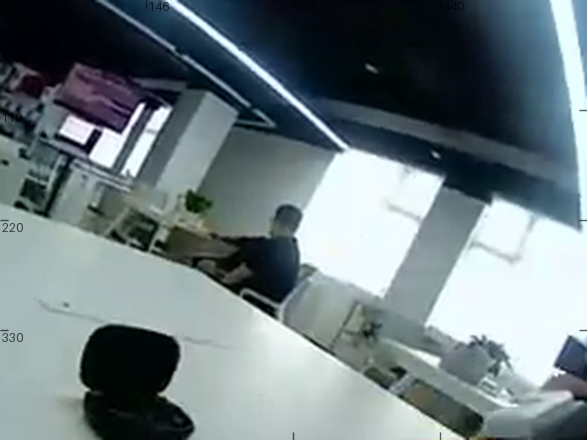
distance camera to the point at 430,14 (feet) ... 9.4
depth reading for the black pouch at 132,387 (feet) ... 1.1
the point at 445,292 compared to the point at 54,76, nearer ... point at 445,292
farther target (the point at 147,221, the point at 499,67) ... point at 147,221
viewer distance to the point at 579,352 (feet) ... 11.6
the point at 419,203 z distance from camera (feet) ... 17.2
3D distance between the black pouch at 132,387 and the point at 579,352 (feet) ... 14.0
